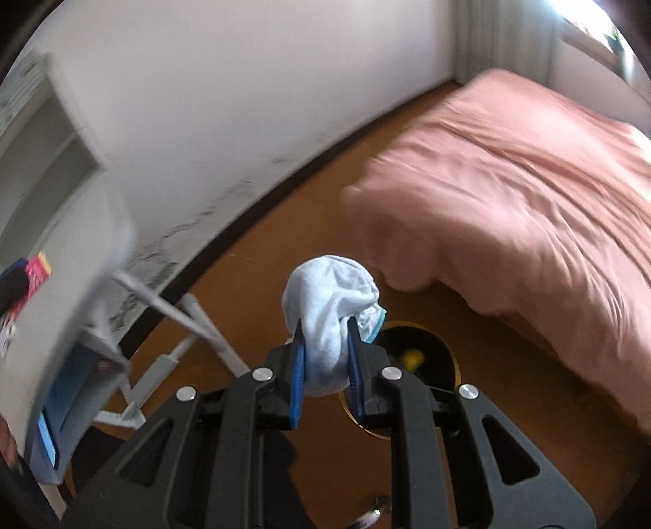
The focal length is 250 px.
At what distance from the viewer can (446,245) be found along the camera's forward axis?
404 millimetres

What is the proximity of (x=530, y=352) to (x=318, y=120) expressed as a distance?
1321 mm

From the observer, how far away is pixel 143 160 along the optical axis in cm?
57.5

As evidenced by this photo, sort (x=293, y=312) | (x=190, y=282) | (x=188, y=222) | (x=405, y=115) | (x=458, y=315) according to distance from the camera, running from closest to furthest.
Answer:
(x=293, y=312) < (x=458, y=315) < (x=188, y=222) < (x=190, y=282) < (x=405, y=115)

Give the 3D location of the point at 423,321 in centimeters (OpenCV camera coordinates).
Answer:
(30.8, 17.7, 74.4)

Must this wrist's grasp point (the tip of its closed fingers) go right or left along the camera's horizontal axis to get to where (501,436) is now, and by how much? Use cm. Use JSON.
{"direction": "right", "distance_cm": 4.8}

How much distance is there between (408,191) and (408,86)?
1613 mm

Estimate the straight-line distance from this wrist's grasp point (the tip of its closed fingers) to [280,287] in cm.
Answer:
79.2

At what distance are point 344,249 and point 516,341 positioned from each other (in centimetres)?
72.6

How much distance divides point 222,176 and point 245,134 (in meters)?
0.19

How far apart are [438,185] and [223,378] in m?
0.84

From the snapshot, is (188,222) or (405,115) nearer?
(188,222)

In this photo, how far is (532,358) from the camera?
58.7 cm

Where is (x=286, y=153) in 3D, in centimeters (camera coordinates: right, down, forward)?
(-18.6, -51.0, 103.6)

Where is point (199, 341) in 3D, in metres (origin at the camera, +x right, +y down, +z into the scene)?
(-0.476, 0.279, 0.809)

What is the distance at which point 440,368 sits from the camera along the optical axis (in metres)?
0.48

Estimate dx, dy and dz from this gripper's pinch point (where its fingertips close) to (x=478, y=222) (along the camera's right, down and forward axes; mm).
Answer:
(262, -112, 243)

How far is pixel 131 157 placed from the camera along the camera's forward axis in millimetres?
535

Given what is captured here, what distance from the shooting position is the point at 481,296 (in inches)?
17.27

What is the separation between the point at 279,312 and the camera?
2.785 feet

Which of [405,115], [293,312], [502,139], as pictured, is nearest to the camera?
[293,312]

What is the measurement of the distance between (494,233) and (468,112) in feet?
1.95

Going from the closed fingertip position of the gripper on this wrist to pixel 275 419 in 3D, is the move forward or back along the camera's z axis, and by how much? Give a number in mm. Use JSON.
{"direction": "back", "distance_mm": 66}

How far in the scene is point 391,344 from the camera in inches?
21.82

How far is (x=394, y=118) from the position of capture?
1.49m

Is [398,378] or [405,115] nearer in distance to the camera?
[398,378]
